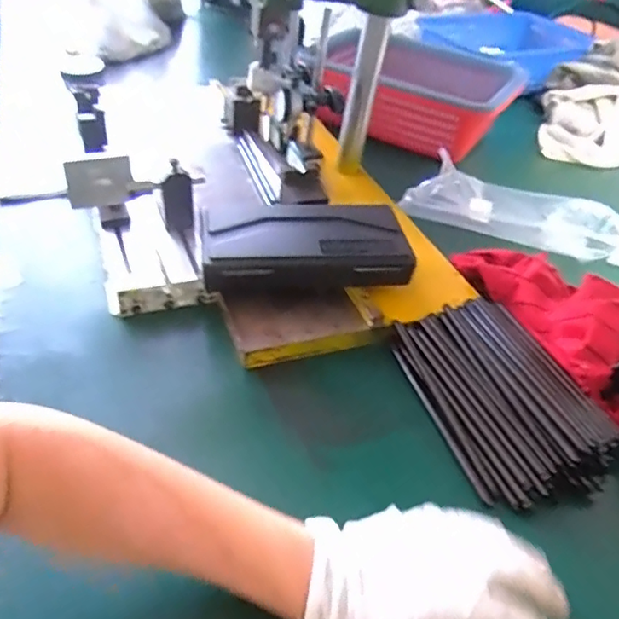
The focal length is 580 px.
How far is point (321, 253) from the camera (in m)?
0.543
